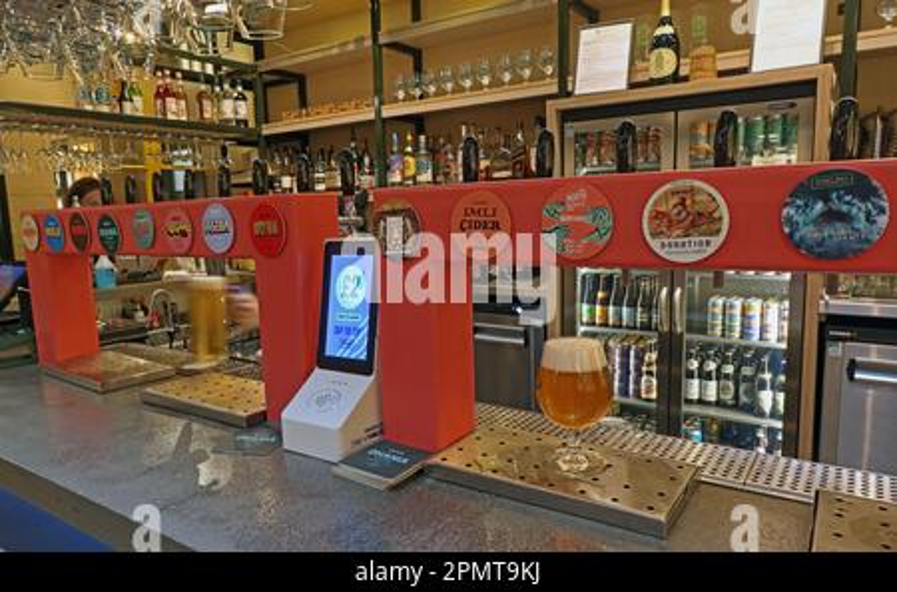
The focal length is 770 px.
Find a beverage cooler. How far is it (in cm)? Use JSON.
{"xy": [688, 313], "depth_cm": 264.3}
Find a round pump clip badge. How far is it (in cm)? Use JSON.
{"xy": [836, 214], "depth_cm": 79.2}
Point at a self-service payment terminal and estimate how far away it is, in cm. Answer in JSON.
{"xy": [341, 361], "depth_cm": 116.5}
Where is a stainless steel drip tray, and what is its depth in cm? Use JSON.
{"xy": [571, 493], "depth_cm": 92.7}
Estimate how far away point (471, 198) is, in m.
1.011
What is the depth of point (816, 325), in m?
2.245
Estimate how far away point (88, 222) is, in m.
1.572
